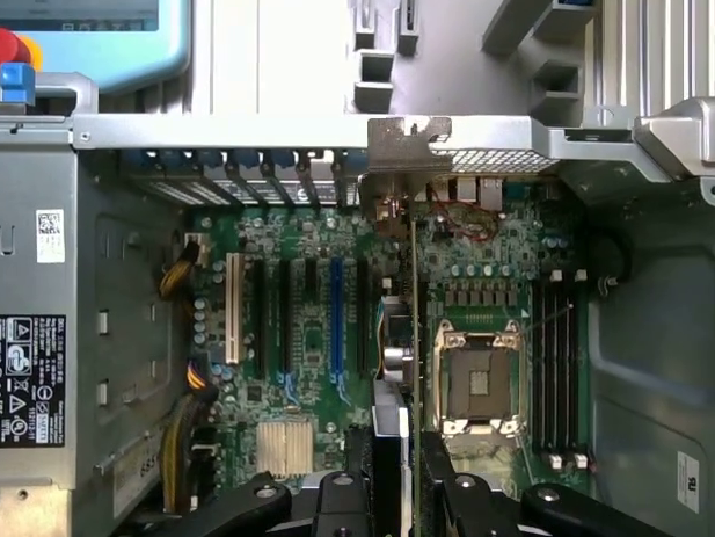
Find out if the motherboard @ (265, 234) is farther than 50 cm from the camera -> No
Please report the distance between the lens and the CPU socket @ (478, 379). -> 36.9 cm or so.
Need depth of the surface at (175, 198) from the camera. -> The surface at (175, 198) sits about 32.6 cm away.
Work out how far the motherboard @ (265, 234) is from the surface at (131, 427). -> Just about 16.8 cm.
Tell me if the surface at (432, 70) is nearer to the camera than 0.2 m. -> No
